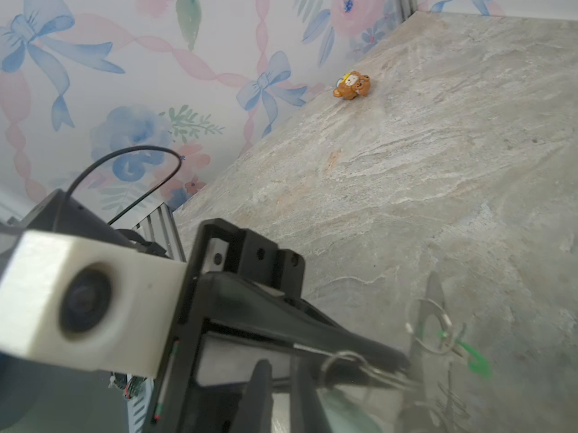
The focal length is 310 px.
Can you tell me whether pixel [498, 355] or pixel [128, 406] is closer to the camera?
Pixel [498, 355]

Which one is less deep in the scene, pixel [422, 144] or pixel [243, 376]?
Pixel [243, 376]

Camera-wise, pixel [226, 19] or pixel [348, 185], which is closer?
Pixel [348, 185]

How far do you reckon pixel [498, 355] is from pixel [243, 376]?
26.9 centimeters

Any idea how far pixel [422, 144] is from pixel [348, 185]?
12.6 centimeters

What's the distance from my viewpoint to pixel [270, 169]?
60.5 centimeters

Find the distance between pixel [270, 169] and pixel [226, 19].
28.6 centimeters

